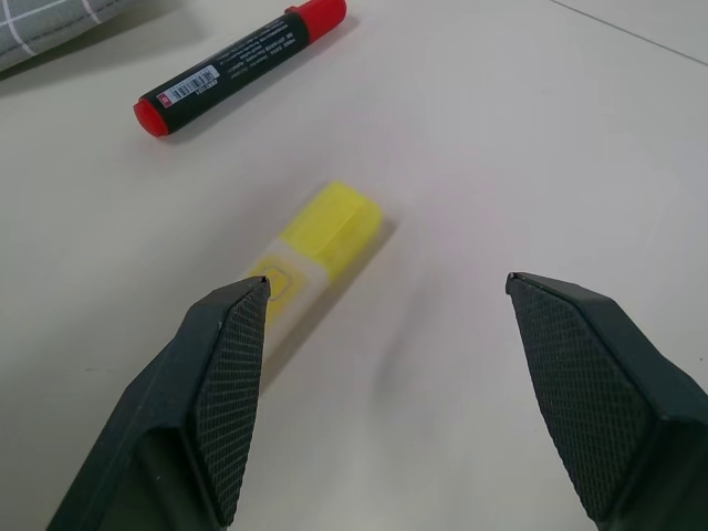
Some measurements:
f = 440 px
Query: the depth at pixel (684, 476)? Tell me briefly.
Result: In this image, the depth of pixel (684, 476) is roughly 5.6 cm.
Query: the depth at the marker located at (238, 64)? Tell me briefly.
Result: In this image, the depth of the marker located at (238, 64) is roughly 20.8 cm.
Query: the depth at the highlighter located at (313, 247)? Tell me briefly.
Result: In this image, the depth of the highlighter located at (313, 247) is roughly 16.4 cm.
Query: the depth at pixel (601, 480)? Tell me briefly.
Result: In this image, the depth of pixel (601, 480) is roughly 6.7 cm.
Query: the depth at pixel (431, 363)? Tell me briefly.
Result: In this image, the depth of pixel (431, 363) is roughly 14.7 cm.
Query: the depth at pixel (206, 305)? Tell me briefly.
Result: In this image, the depth of pixel (206, 305) is roughly 7.8 cm.
